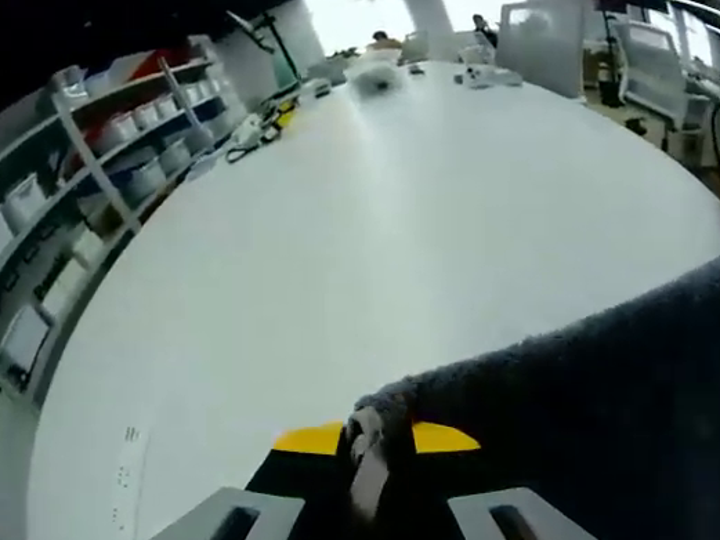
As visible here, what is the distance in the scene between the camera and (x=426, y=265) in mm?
192

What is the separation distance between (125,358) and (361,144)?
443mm

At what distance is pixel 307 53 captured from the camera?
412.6 centimetres

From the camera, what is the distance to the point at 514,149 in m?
0.271

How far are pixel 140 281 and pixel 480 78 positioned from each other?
79.5cm

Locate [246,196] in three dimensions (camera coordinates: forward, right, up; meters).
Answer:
(0.444, -0.184, 0.121)

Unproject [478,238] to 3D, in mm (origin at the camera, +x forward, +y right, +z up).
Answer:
(194, 83, 23)

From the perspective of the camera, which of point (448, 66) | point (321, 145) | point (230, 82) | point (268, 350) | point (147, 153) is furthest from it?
point (230, 82)

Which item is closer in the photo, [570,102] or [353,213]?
[353,213]

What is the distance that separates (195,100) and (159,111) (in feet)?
2.256

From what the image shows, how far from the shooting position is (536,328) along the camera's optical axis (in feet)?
0.430

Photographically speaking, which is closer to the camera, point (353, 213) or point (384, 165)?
point (353, 213)

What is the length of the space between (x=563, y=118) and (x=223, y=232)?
0.515 metres

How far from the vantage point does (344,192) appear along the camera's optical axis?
315 millimetres

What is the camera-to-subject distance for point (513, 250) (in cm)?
17.4

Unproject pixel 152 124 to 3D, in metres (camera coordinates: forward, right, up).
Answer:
(1.982, -1.935, 1.400)

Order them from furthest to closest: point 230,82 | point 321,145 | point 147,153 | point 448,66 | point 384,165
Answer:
point 230,82, point 147,153, point 448,66, point 321,145, point 384,165

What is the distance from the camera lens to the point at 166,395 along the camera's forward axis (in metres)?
0.190

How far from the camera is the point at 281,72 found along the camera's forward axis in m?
1.530

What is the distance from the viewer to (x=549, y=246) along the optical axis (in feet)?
0.541

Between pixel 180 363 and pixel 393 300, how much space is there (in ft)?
0.626

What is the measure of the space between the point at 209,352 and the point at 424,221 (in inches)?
8.00

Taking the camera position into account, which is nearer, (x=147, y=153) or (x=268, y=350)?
(x=268, y=350)
